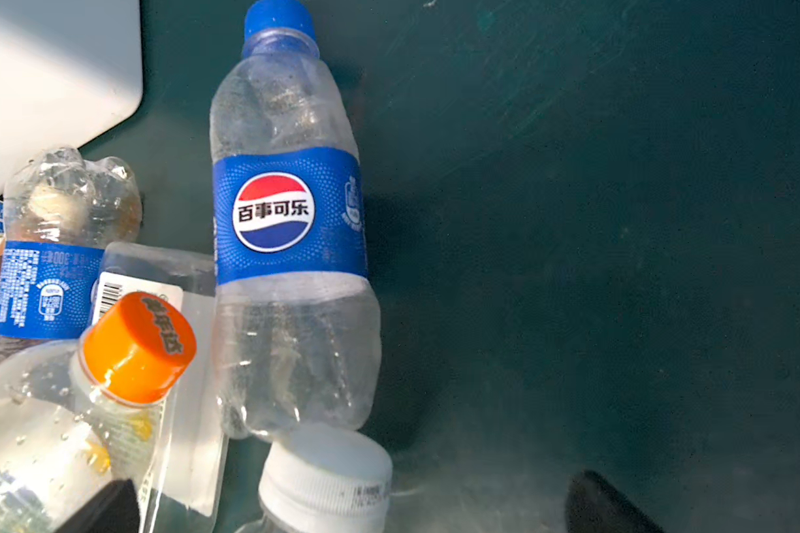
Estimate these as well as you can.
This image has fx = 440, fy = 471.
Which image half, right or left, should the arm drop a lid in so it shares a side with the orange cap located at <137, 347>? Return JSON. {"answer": "left"}
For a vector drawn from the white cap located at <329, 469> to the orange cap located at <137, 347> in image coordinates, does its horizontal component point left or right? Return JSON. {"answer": "left"}
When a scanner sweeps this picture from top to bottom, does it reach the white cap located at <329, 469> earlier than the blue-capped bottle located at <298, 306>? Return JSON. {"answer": "no"}
